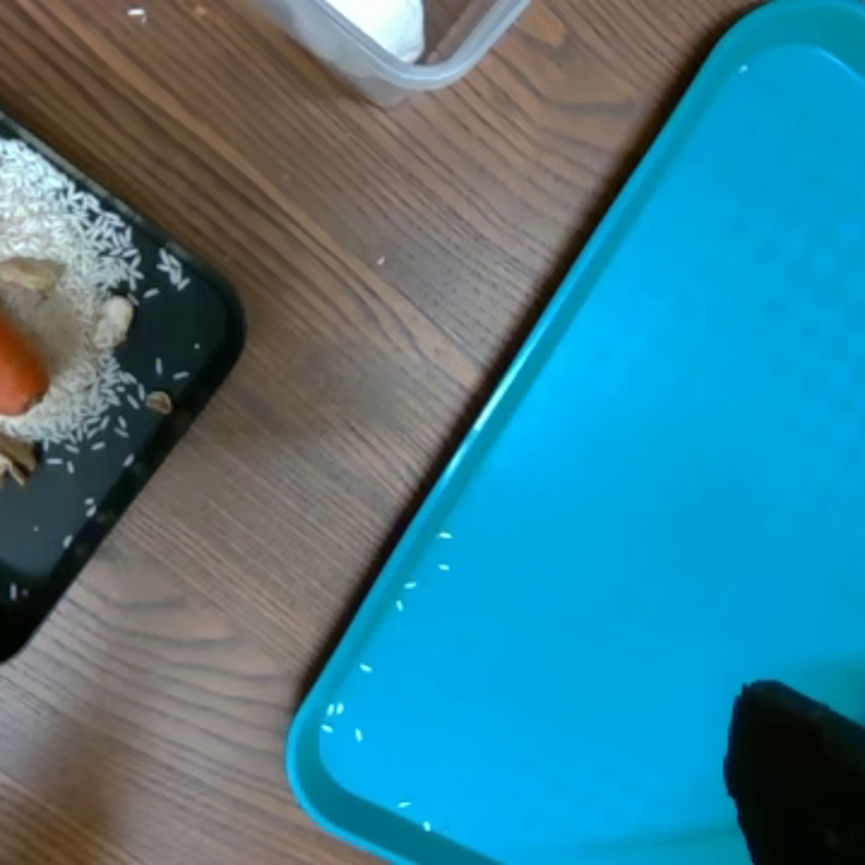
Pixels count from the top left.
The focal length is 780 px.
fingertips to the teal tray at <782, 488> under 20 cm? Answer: No
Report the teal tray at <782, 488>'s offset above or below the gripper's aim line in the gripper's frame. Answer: Down: 10.5 cm
